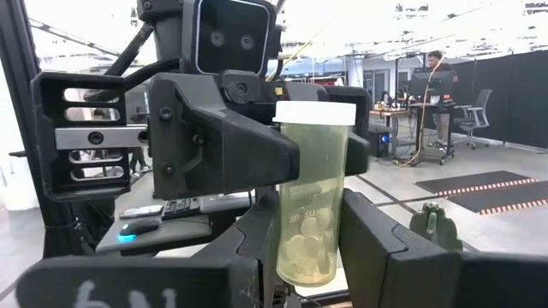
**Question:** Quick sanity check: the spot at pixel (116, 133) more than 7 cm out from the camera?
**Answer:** yes

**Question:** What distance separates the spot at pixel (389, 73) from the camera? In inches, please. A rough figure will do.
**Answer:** 200 in

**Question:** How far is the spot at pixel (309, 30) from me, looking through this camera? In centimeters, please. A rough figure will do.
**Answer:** 466 cm

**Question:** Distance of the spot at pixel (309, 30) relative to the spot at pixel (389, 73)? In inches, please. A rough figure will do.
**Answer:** 66 in

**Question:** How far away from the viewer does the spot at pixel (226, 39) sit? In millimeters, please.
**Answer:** 170 mm

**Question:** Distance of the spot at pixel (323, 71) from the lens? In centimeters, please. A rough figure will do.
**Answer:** 502 cm

